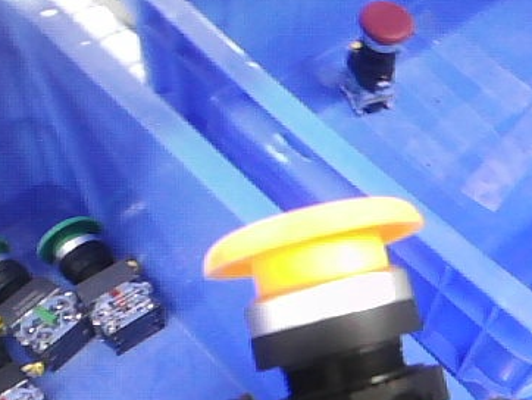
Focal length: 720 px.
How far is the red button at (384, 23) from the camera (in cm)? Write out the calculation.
True size: about 3.9 cm
Endpoints: (359, 23), (413, 23)
Size in the image = 413 - 359 = 54 px
Depth = focal length * true size / size in the image = 720 * 3.9 / 54 = 52.0 cm
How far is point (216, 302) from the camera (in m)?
0.38
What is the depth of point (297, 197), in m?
0.34
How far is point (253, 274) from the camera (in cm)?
11.3
